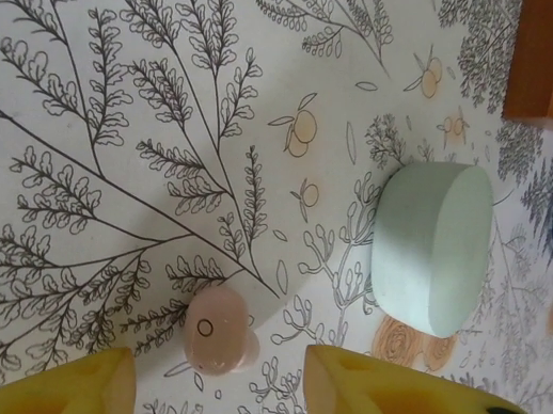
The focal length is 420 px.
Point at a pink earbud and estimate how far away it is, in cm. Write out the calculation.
Pixel: (220, 345)
Edge pixels: (203, 291), (229, 371)
Size in the image = sqrt((229 - 203)^2 + (371 - 291)^2) = 84 px
Physical size ≈ 2.0 cm
Depth = focal length * physical size / size in the image = 420 * 2.0 / 84 = 10.0 cm
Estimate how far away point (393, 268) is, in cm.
13.7
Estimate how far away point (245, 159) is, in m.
0.108
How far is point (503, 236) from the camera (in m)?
0.217
